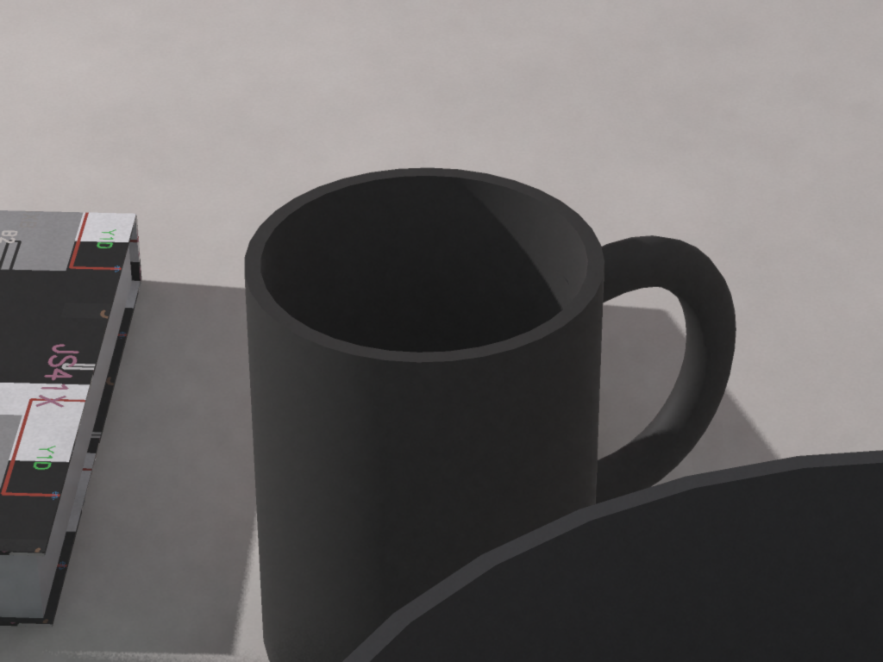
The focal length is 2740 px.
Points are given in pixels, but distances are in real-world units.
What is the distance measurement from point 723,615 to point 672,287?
0.129 m

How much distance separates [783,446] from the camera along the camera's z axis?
595 millimetres

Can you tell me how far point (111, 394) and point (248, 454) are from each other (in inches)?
1.52

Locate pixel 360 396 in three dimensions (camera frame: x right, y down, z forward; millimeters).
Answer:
(-14, 11, 477)

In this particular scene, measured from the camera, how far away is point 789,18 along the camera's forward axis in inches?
29.93

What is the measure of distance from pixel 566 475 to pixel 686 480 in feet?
0.347

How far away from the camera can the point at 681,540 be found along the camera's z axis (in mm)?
398

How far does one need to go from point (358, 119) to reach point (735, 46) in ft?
0.358

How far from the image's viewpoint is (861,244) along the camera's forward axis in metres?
0.663

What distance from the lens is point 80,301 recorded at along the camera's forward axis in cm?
60.9

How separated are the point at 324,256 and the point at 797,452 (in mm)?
128

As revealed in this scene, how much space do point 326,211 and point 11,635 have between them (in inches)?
4.23

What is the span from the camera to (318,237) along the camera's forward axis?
0.521m

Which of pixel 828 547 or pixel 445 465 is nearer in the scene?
pixel 828 547

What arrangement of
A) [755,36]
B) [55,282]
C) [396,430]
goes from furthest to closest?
1. [755,36]
2. [55,282]
3. [396,430]

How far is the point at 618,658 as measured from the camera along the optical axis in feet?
1.328

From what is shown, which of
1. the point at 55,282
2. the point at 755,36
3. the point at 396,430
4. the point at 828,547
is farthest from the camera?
the point at 755,36

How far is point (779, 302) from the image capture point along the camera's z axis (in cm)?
64.2

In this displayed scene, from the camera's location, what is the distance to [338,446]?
1.594ft

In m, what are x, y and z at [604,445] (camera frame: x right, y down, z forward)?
(0.035, 0.025, 0.596)

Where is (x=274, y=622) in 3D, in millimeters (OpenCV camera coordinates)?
(-32, 56, 527)

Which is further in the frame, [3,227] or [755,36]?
[755,36]
